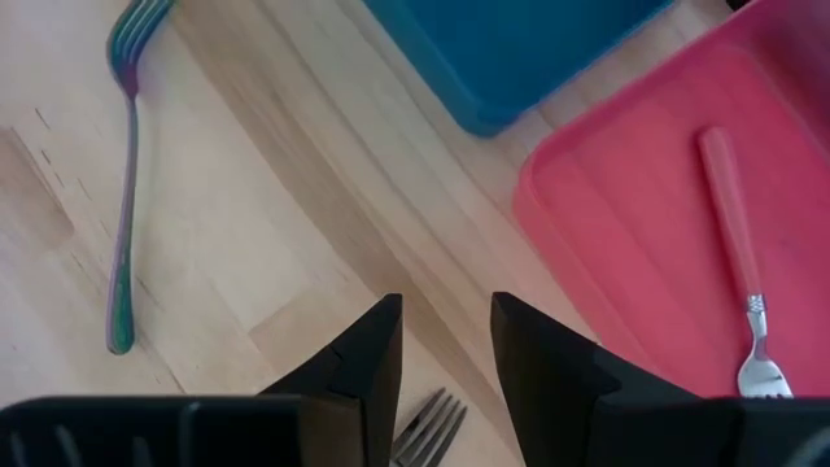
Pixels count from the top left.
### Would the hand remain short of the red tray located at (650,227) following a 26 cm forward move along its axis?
no

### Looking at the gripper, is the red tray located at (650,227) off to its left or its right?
Pretty sure it's right.

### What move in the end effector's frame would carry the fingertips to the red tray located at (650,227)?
Move the gripper 12.4 cm right, 2.4 cm down and 13.0 cm forward.

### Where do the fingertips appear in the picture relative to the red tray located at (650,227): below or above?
The fingertips appear below the red tray located at (650,227) in the picture.

